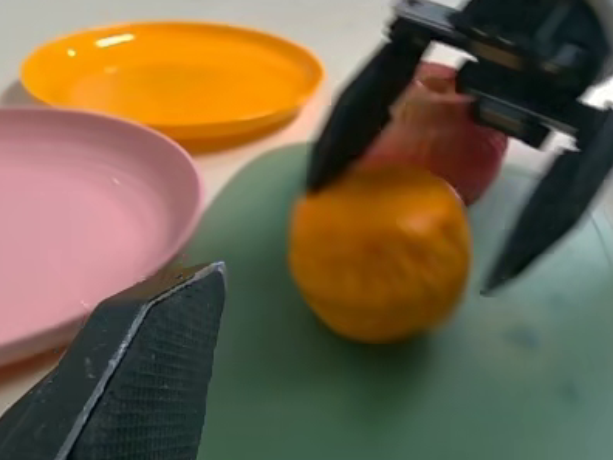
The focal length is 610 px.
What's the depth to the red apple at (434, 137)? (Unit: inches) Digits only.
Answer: 10.6
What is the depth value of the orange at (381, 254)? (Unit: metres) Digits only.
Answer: 0.200
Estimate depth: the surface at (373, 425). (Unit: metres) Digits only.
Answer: 0.204
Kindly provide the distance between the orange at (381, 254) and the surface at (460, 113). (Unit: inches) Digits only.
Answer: 4.0
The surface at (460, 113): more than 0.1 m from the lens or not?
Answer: Yes
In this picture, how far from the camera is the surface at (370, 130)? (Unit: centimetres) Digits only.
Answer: 23.3
